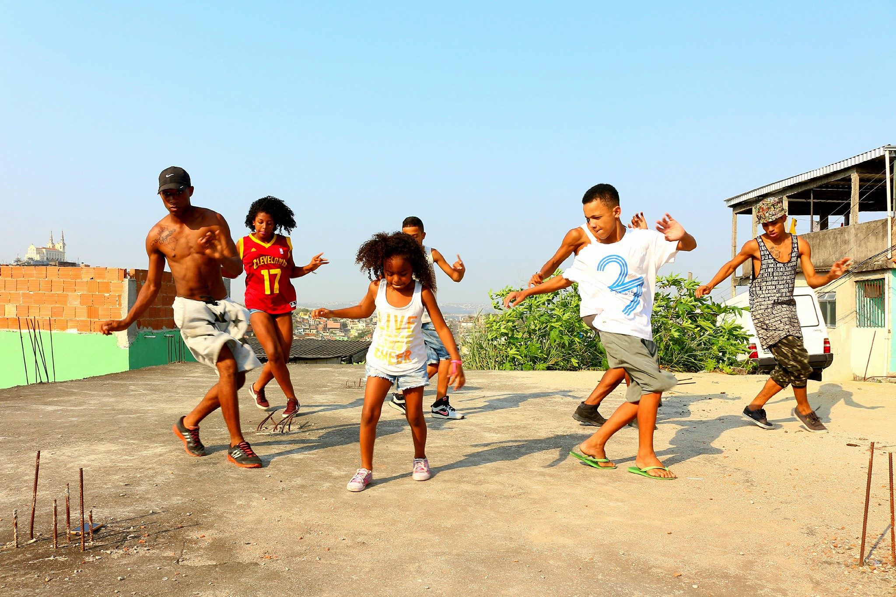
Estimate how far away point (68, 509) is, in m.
3.043
